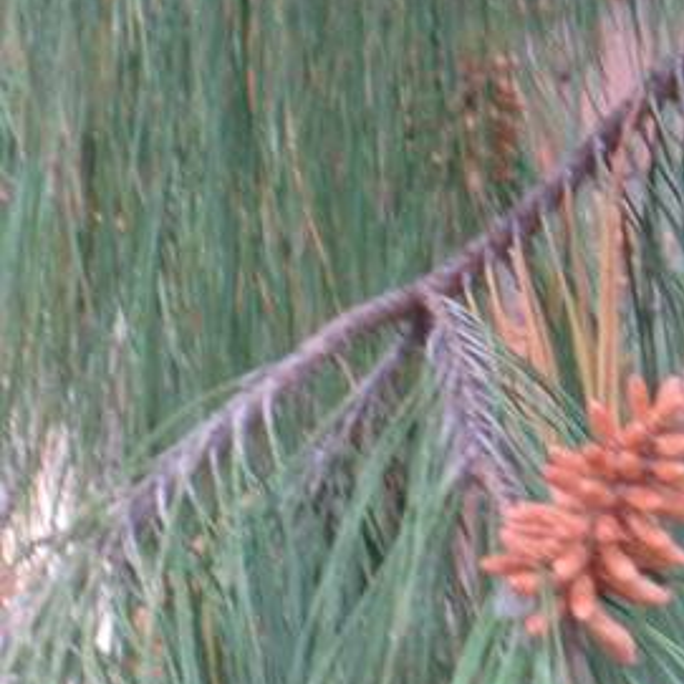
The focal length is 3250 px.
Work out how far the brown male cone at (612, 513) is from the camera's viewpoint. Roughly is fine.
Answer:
~77 centimeters.
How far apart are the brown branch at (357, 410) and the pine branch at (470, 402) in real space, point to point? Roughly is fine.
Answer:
~6 centimeters.
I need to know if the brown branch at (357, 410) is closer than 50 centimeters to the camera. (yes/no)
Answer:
No.
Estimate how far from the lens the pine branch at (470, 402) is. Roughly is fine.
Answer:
~87 centimeters.
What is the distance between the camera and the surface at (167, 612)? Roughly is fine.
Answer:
~90 centimeters.
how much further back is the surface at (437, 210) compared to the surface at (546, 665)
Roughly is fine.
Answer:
~35 centimeters.
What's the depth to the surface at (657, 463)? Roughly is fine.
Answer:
~77 centimeters.
